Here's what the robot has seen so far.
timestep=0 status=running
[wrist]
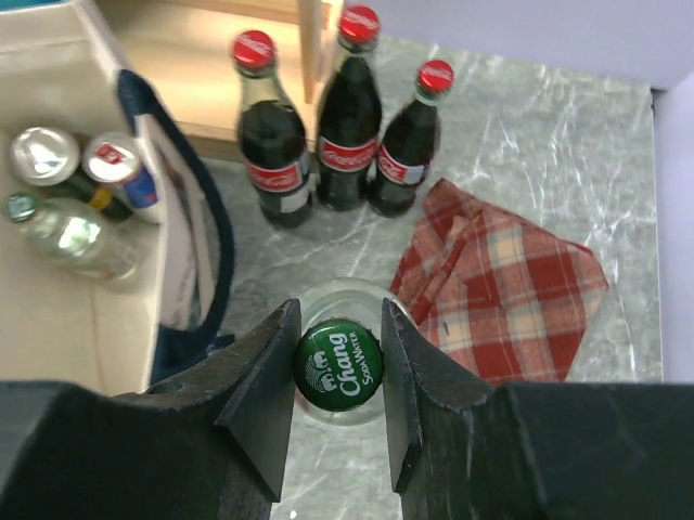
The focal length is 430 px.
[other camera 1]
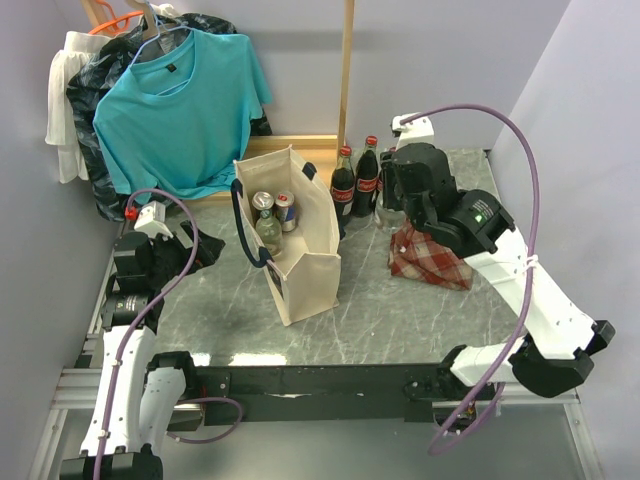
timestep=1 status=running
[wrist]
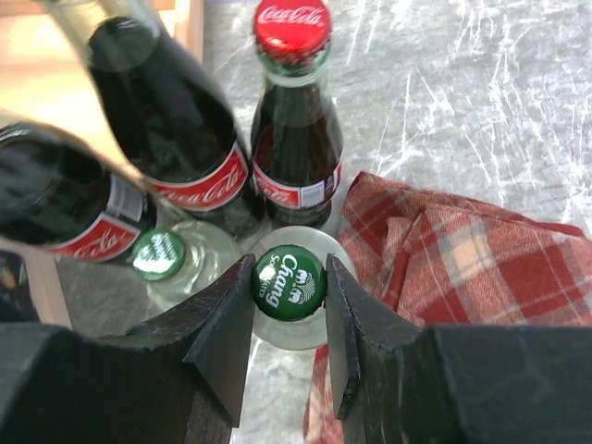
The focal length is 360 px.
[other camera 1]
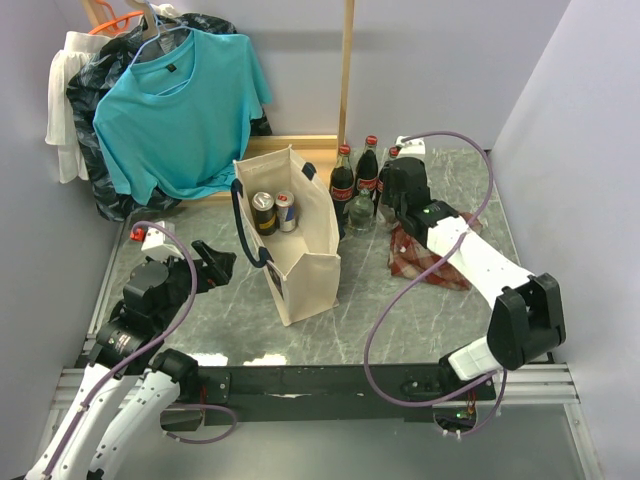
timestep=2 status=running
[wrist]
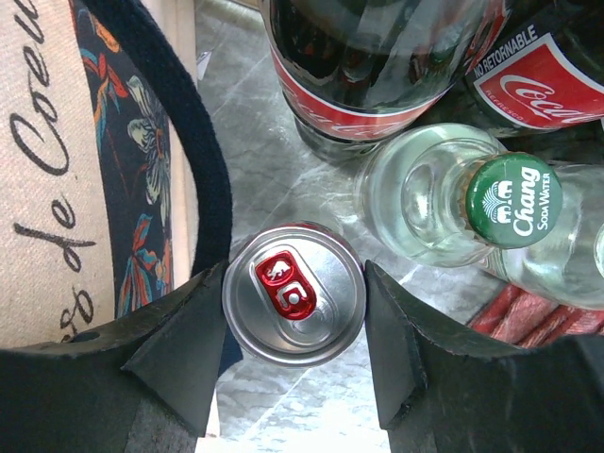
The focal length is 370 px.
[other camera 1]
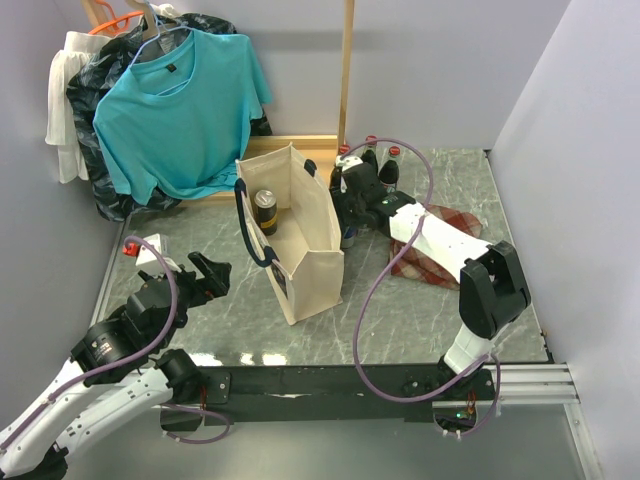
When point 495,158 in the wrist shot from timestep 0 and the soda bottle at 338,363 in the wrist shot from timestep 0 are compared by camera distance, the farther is point 495,158 in the wrist shot from timestep 0.
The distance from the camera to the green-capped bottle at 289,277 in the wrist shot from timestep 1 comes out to 12.8 cm.
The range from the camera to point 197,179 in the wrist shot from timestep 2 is 12.1 cm.
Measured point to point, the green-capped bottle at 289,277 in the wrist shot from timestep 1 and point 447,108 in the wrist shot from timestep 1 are 33.6 cm apart.
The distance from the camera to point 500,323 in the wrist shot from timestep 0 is 49.6 cm.
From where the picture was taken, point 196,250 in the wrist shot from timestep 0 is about 31.8 cm away.
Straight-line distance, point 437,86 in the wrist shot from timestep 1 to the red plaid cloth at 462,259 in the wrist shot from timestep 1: 19.9 cm.
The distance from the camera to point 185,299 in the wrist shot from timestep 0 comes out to 28.5 cm.
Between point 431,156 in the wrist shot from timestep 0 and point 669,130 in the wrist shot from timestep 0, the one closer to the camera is point 431,156 in the wrist shot from timestep 0.
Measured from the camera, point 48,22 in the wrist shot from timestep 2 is 9.7 cm away.
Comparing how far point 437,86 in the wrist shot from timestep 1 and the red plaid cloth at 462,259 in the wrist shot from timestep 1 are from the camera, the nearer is the red plaid cloth at 462,259 in the wrist shot from timestep 1.
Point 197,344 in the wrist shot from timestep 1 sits 7.4 cm from the camera.
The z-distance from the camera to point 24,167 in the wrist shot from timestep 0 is 37.3 cm.
